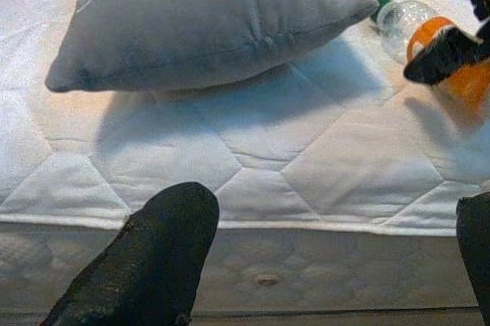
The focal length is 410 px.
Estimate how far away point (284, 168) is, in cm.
36.5
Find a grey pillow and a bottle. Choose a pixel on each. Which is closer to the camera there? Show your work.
Grey pillow: at (180, 10), depth ~ 29.2 cm
Bottle: at (486, 86), depth ~ 33.1 cm
Depths: 29.2 < 33.1
Closer: grey pillow
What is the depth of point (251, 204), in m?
0.375
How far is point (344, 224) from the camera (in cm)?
37.9
